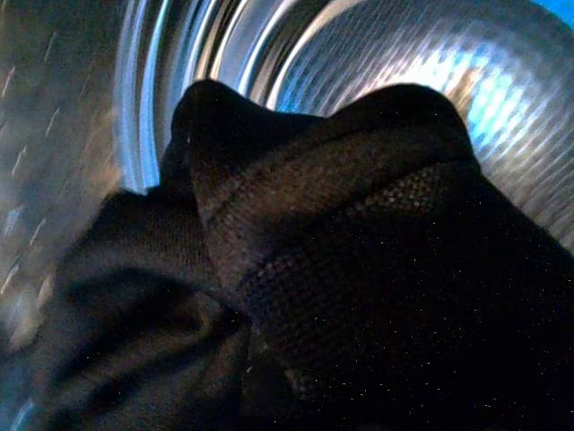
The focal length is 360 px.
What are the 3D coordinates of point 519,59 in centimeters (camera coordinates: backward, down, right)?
(-32.6, -13.7, 20.9)

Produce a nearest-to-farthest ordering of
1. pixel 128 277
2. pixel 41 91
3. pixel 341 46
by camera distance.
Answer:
pixel 128 277
pixel 41 91
pixel 341 46

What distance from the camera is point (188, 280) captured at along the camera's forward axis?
68 mm

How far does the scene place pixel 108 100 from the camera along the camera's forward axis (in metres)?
0.327

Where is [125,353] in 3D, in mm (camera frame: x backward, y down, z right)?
(-74, 29, -33)

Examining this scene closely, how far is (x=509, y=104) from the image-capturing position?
13.28 inches

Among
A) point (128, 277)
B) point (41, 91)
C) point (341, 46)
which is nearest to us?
point (128, 277)

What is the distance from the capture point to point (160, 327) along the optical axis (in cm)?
7.4

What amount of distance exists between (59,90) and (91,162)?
60 mm

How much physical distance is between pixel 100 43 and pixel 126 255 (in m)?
0.314

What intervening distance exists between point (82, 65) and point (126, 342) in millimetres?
300

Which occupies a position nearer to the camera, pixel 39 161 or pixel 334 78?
pixel 39 161

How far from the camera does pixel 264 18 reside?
38.0 cm

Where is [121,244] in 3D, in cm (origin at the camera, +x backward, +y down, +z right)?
(-6.6, 0.6, -3.0)

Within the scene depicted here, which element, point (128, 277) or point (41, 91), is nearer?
point (128, 277)

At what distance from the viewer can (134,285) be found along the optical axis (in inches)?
2.70

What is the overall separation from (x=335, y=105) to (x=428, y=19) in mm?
117

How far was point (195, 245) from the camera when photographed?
6.8cm

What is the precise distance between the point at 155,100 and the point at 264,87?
0.120 m

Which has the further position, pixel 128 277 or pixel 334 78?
pixel 334 78

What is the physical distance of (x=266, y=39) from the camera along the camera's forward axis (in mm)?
389

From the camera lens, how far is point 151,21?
334 millimetres
